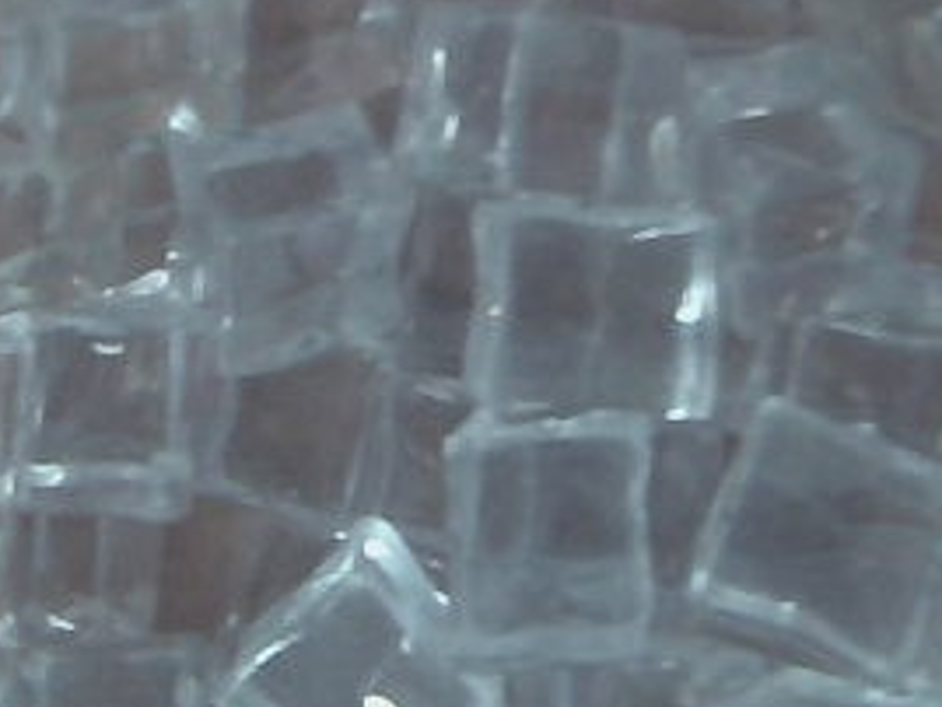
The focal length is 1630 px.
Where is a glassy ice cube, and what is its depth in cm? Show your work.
Location: (600, 320)
Opposite edges: (479, 303), (717, 308)
Span in pixels = √((717 − 479)² + (308 − 303)²) = 238 px
Real span ≈ 2.5 cm
Distance from the camera = focal length × real span / span in pixels = 1630 × 2.5 / 238 = 17.1 cm
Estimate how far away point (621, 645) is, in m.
0.170
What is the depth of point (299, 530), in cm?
17.9
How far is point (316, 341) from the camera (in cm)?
17.8
